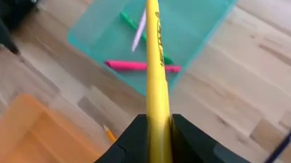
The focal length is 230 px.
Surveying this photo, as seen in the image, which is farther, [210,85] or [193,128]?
[210,85]

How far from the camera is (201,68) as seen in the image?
390mm

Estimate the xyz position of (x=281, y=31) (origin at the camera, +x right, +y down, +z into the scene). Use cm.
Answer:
(22.9, -8.4, 39.2)

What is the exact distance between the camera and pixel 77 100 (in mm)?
400

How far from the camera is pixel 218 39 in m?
0.402

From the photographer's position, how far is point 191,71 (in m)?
0.391

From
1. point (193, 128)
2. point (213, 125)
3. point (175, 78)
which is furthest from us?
point (175, 78)

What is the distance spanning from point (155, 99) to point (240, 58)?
12.66 inches

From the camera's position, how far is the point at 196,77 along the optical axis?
1.270 ft

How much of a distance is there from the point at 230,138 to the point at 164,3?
0.267m

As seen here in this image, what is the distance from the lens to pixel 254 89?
0.368m

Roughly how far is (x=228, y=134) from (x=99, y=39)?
0.276 metres

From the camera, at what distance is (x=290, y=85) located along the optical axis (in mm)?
362

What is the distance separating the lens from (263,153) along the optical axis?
0.338 m

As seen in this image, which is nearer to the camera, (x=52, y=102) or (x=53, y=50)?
(x=52, y=102)

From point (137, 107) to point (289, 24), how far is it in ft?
0.957

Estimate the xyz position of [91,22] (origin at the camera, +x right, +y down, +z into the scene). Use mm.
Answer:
(-104, -114, 441)
